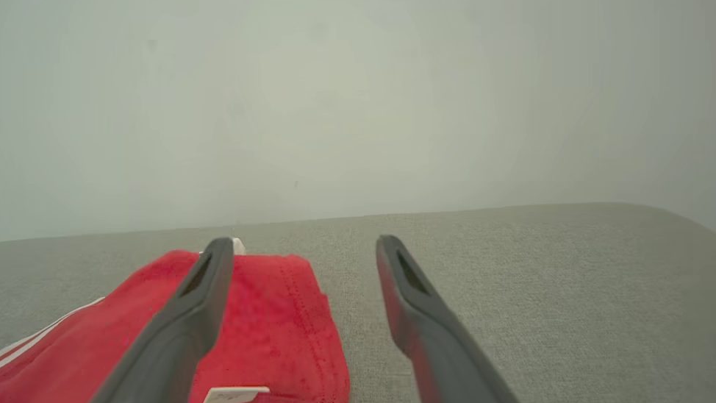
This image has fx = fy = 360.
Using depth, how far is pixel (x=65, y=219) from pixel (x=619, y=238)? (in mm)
about 864 mm
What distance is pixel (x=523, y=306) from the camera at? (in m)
about 0.285 m
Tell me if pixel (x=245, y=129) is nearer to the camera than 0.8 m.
yes
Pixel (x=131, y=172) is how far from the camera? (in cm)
about 59.6 cm
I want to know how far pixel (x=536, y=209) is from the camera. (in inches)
about 18.0 in
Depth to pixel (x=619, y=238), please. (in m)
about 0.379 m
